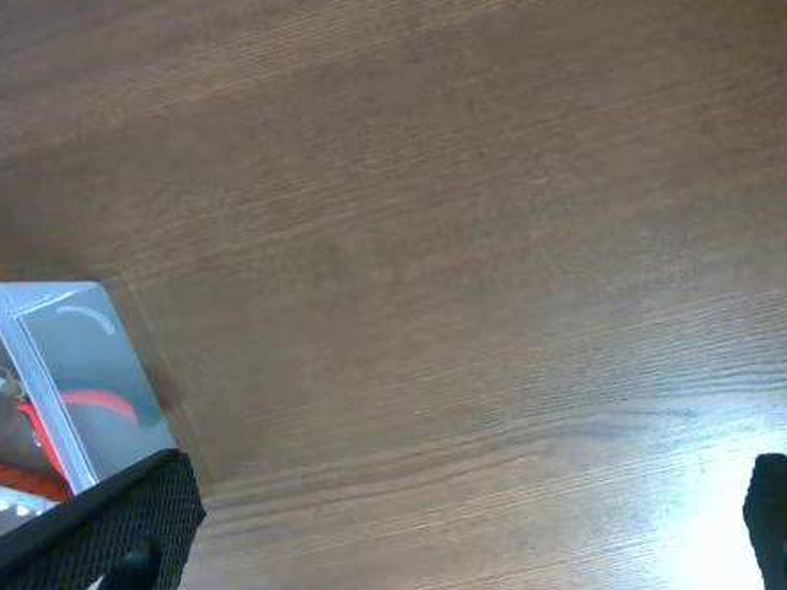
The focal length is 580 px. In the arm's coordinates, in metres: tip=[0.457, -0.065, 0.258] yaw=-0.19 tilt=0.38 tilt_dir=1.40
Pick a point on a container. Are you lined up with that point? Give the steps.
Container: at (32, 332)
Where the gripper would land: (471, 303)
Gap right in the picture ~ -0.215 m
Gap up in the picture ~ -0.008 m
Picture right, in the arm's axes = (cos(yaw), sin(yaw)) = (cos(-0.19), sin(-0.19)) = (0.982, -0.189)
Picture up, in the arm's axes = (-sin(yaw), cos(yaw)) = (0.189, 0.982)
Move = gap right * picture right + gap up * picture up = -0.215 * (0.982, -0.189) + (-0.008) * (0.189, 0.982) = (-0.213, 0.033) m
Goal = tip + move = (0.457, -0.065) + (-0.213, 0.033) = (0.244, -0.032) m
Length of the move = sqrt((-0.213)**2 + 0.033**2) = 0.216 m
Lined up (within 0.02 m)? 0.216 >= 0.02, so no
